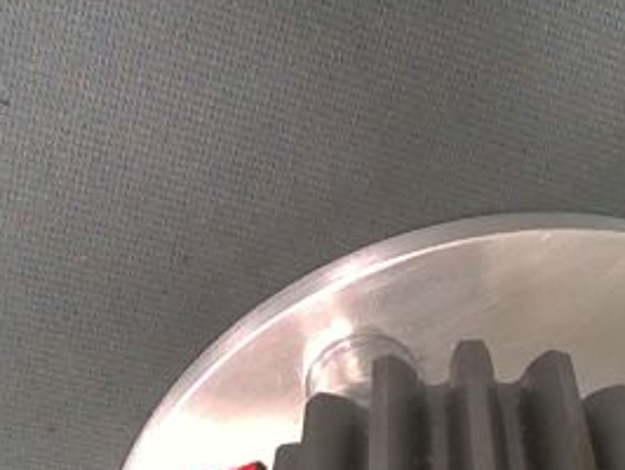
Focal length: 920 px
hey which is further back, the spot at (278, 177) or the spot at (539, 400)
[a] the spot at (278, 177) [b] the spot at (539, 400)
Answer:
a
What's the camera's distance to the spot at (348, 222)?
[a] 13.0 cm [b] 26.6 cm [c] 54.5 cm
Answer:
a
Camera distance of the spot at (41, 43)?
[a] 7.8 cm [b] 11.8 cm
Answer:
b
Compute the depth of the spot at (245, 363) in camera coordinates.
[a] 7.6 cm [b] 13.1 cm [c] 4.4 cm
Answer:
b
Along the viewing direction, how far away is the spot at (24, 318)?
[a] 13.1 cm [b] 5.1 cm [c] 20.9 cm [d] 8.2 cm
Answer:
a
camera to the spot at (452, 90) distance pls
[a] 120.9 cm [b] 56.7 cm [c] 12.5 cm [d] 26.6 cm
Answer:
c
